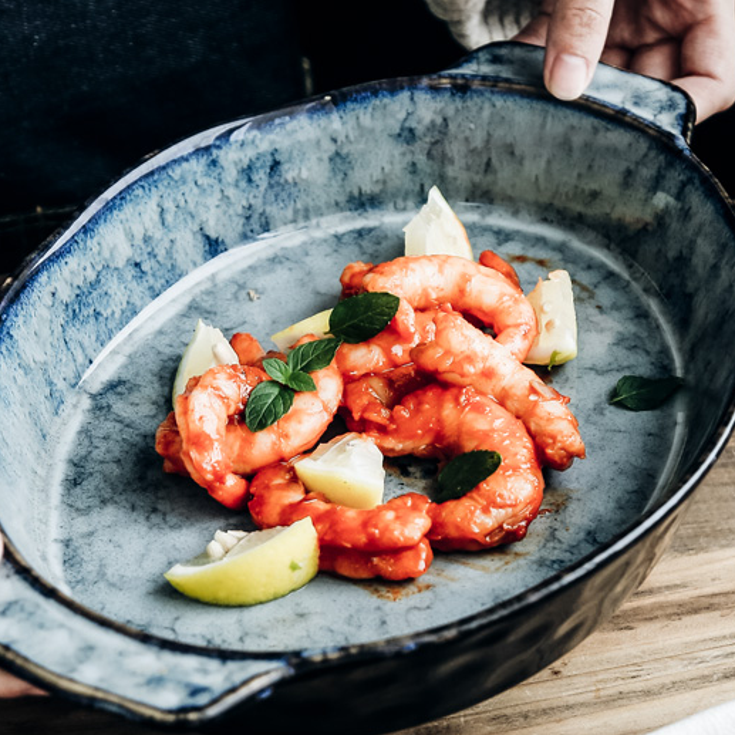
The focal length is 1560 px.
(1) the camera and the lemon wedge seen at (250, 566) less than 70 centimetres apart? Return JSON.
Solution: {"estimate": true}
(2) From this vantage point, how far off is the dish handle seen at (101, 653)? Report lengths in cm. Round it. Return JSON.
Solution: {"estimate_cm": 41}
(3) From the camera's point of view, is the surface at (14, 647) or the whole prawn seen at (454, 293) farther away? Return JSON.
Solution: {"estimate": "whole prawn seen at (454, 293)"}
